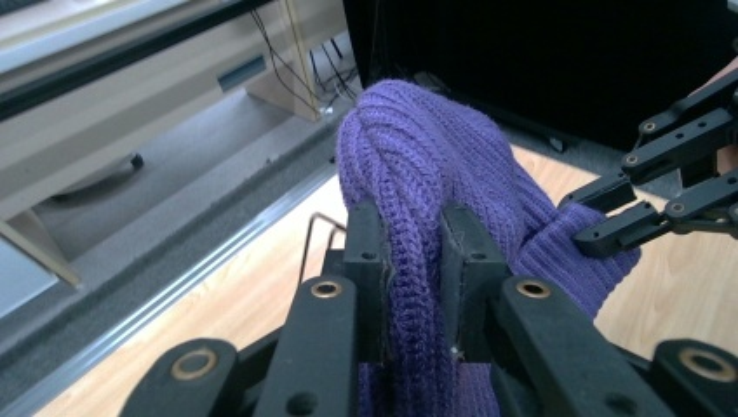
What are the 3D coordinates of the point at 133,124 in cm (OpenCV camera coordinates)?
(-75.4, -27.1, 119.8)

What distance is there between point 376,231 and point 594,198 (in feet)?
0.58

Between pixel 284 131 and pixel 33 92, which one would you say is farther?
pixel 284 131

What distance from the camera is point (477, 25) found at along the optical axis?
137.2 centimetres

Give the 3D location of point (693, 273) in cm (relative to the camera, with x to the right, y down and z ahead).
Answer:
(37.6, 7.5, 43.5)

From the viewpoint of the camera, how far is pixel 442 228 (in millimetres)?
94

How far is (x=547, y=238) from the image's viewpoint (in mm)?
198

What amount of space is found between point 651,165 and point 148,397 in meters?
0.25

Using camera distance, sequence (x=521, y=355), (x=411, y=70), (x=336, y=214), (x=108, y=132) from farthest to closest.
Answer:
1. (x=411, y=70)
2. (x=108, y=132)
3. (x=336, y=214)
4. (x=521, y=355)

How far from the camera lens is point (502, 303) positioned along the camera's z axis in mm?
69

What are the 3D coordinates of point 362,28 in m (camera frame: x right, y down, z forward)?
(-0.024, -0.679, 1.417)

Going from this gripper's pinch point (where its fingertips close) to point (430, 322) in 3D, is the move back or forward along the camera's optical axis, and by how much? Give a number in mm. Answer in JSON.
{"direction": "back", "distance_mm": 23}

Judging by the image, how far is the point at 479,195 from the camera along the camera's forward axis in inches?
5.29

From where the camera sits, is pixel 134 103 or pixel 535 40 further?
pixel 535 40

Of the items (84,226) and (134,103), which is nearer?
(134,103)

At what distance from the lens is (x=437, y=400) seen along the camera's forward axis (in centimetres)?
9.3

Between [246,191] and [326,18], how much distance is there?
0.81 meters

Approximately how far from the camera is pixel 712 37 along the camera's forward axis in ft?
3.12

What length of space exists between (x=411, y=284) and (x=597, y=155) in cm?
159.2

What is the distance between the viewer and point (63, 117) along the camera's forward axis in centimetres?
105.5

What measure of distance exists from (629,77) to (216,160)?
1.55 meters

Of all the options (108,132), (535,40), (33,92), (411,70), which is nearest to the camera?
(33,92)

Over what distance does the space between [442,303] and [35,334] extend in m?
1.53

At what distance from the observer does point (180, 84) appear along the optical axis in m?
1.25

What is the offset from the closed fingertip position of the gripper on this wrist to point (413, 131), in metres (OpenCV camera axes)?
(0.004, -0.032, 0.005)

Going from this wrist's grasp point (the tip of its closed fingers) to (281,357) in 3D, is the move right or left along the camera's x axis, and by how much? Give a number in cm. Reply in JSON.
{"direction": "left", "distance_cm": 2.2}

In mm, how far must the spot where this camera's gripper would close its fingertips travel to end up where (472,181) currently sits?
41
